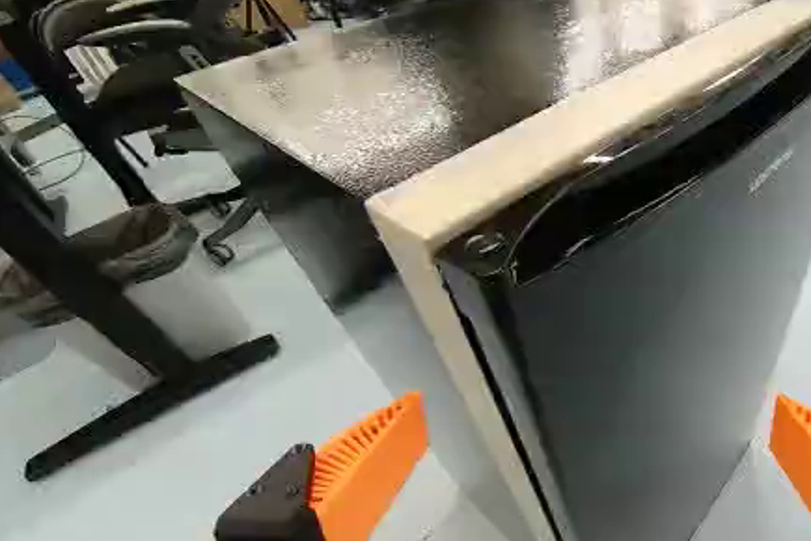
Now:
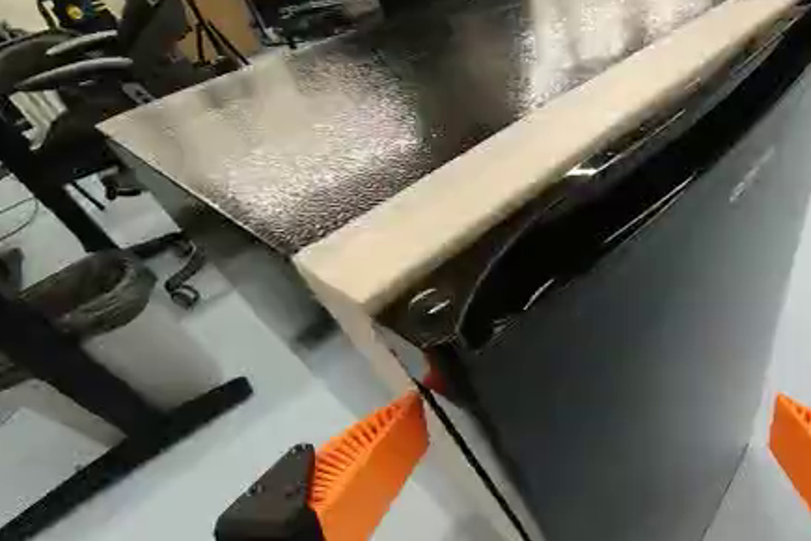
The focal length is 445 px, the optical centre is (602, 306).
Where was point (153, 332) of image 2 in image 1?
[190, 285]
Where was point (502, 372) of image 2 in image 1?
[536, 311]
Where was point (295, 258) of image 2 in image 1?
[368, 202]
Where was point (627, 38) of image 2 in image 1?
[665, 33]
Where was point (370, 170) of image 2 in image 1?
[429, 135]
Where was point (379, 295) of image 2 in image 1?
[440, 235]
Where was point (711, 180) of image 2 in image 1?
[733, 169]
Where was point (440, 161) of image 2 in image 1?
[491, 131]
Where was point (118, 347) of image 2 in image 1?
[157, 296]
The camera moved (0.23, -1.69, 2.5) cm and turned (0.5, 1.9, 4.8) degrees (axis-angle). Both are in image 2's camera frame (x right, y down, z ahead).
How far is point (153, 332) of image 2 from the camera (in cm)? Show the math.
Same point in image 1: (190, 285)
Lens distortion: too large to triangulate
Depth by eye ≈ 98.1 cm
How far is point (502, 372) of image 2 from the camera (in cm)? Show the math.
Same point in image 1: (536, 311)
Lens distortion: small
Without the rotation = (536, 311) rotated by (-0.5, -1.9, -4.8) degrees = (522, 321)
Parallax in y = 321 − 372 = -51 px
Pixels from centre = 321 − 306 = 15 px
Depth = (focal length × move down − pixels from centre × move ahead) / parallax = (445 × (-1.69) − 15 × 2.5) / (-51) = (-752.05 − 37.5) / (-51) = -789.55 / (-51) = 15.5 cm
